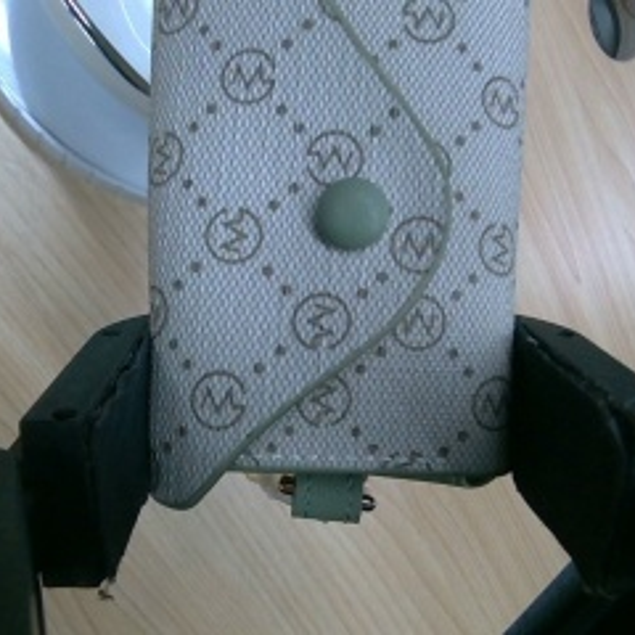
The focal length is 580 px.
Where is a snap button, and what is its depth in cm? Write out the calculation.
Pixel: (353, 215)
Endpoints: (313, 214), (390, 214)
Apparent size = 390 - 313 = 77 px
Physical size ≈ 1.1 cm
Depth = focal length * physical size / apparent size = 580 * 1.1 / 77 = 8.3 cm
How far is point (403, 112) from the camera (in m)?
0.082
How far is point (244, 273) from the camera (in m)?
0.083
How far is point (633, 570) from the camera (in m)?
0.068
